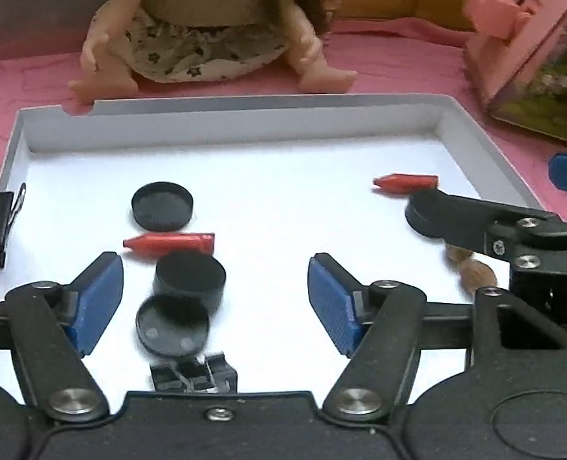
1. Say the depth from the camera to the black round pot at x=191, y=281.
218 mm, roughly.
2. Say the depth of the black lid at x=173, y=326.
208 mm, roughly.
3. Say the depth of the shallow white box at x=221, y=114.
292 mm, roughly.
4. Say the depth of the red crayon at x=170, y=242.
232 mm, roughly.
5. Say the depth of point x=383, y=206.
293 mm, roughly.
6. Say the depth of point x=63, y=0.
343 mm, roughly.
